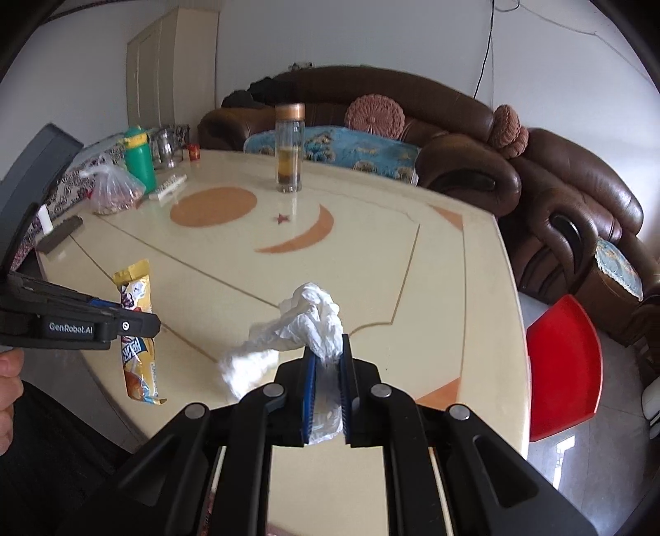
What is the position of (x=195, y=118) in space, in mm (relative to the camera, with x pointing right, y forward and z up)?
(-1395, 2035, 1699)

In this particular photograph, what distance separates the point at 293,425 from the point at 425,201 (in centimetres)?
64.8

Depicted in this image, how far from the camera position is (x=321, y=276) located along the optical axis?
14.14 inches

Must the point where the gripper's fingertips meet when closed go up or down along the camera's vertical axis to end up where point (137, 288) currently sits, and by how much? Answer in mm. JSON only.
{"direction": "up", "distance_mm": 29}

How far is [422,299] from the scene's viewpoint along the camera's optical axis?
0.340m

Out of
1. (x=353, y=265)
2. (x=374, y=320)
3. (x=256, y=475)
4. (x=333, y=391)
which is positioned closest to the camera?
(x=256, y=475)

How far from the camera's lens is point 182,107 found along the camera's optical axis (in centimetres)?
182.5

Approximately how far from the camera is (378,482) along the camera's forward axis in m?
0.167

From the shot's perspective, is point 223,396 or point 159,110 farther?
point 159,110

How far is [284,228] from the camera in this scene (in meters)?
0.448

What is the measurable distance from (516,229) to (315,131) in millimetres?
1214

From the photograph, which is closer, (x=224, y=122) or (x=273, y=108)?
(x=224, y=122)

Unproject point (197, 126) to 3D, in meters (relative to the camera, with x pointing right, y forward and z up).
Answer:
(-1.392, 2.107, 1.629)

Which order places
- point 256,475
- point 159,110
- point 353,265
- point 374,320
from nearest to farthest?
point 256,475, point 374,320, point 353,265, point 159,110

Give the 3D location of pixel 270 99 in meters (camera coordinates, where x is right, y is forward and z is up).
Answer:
(-0.394, 1.418, 1.243)

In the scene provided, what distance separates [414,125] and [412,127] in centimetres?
1.9

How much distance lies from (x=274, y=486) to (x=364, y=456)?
8.5 cm

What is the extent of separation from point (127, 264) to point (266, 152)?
1.084 metres

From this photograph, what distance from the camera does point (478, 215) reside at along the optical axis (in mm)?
593

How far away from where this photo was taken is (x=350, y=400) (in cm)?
7.2

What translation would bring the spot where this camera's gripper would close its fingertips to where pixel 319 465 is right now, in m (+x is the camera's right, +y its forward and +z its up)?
(-0.008, 0.049, -0.128)

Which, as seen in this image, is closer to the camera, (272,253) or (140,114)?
(272,253)

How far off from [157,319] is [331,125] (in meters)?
1.667

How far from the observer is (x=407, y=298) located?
339mm

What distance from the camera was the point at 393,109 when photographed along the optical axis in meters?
1.244

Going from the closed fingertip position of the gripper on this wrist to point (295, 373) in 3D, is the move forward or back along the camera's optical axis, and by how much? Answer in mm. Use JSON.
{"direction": "back", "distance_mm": 39}

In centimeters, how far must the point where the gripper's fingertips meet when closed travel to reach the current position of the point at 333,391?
2.7
